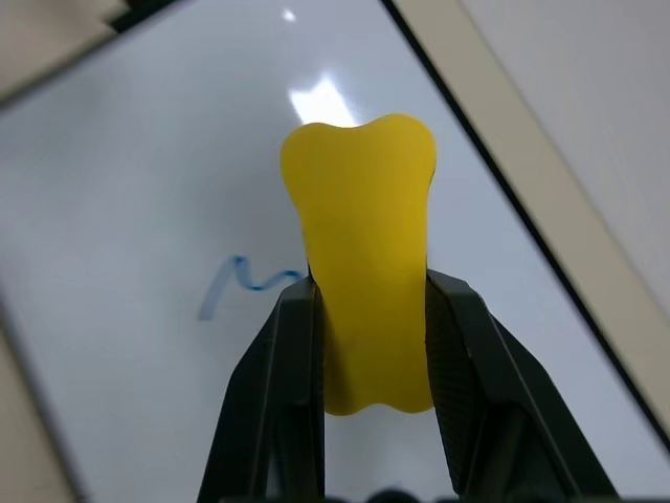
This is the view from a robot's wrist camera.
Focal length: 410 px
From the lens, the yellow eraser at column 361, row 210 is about 3.7 inches away.
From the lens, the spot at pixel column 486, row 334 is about 2.8 inches away.
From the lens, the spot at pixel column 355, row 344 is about 3.6 inches away.
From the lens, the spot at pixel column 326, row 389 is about 3.7 inches away.
